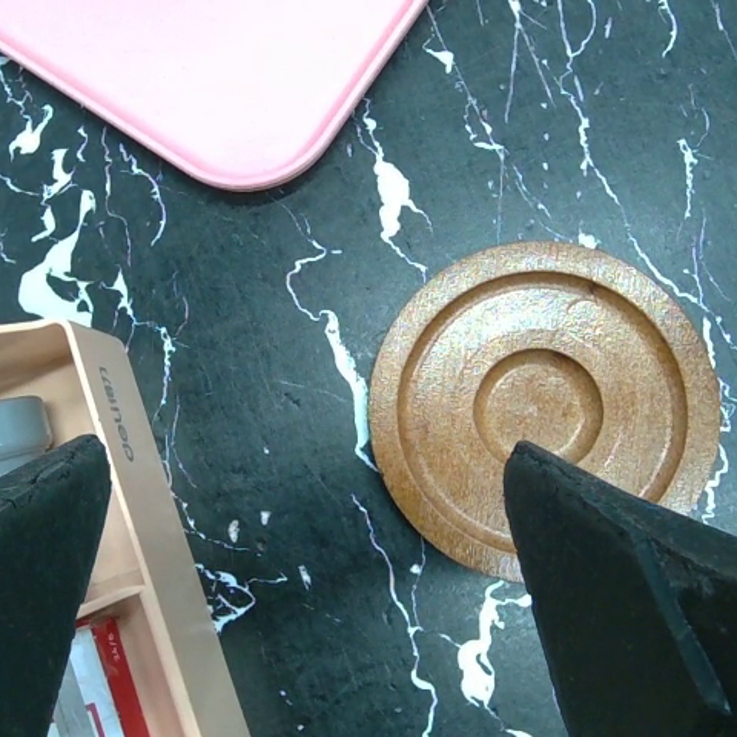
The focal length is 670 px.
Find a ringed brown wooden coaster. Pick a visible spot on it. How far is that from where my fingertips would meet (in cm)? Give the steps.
Where the fingertips would meet: at (304, 454), depth ≈ 14.9 cm
Ringed brown wooden coaster: at (545, 352), depth ≈ 21.5 cm
Ahead = object depth - fingertip depth = 21.5 - 14.9 = 6.6 cm
Right of the fingertips ≈ 7.7 cm
Down from the fingertips ≈ -2.5 cm
Distance = √(ahead² + right² + down²) = √(6.6² + 7.7² + (-2.5)²) = 10.4 cm
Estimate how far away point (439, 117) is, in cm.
23.2
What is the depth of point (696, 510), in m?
0.21
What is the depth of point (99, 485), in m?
0.14
